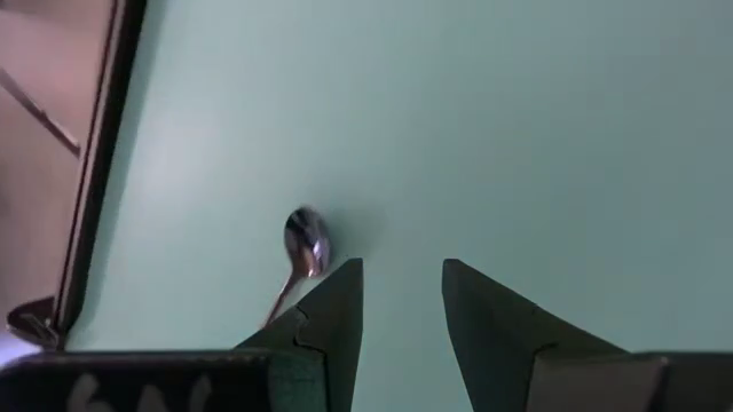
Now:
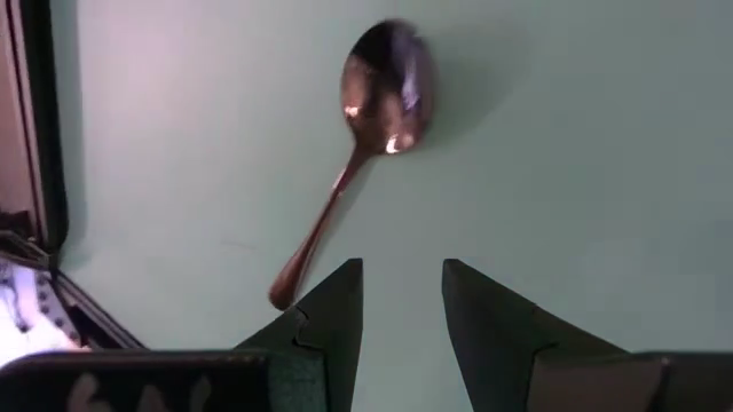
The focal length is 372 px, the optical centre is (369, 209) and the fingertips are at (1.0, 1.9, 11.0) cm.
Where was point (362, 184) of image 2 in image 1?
[296, 294]
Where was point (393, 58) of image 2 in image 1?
[306, 231]
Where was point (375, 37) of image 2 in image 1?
[295, 218]
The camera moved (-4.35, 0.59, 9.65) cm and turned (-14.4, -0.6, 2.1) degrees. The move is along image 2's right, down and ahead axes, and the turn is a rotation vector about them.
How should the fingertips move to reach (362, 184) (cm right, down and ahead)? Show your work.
Same point in image 1: (296, 294)
Lens distortion: small
Without the rotation = (296, 294) rotated by (14.4, 0.6, -2.1) degrees = (303, 201)
Disparity in x = 303 − 362 = -59 px
Pixels from centre = 303 − 369 = -66 px
Depth = (focal length × move right − pixels from centre × move ahead) ÷ disparity = (372 × (-4.35) − (-66) × 9.65) ÷ (-59) = (-1618.2 − (-636.9)) ÷ (-59) = -981.3 ÷ (-59) = 16.6 cm
Right of the camera = (x − centre x) × depth ÷ focal length = (362 − 369) × 16.6 ÷ 372 = -0.3 cm
Down from the camera = (y − centre y) × depth ÷ focal length = (184 − 209) × 16.6 ÷ 372 = -1.1 cm
From the fingertips = (right, down, depth) − fingertips = (-0.3, -1.1, 16.6) − (1.0, 1.9, 11.0) = (-1.3, -3.0, 5.6) cm
Between the fingers? no
